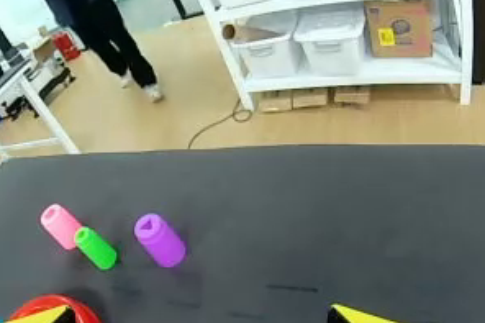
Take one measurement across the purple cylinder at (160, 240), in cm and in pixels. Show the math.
True size ≈ 6.0 cm
Opposite edges: (141, 219), (179, 262)
Size in the image = sqrt((179 - 141)^2 + (262 - 219)^2) = 57 px
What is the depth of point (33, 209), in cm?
55.9
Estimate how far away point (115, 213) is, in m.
0.46
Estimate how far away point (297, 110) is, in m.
1.62
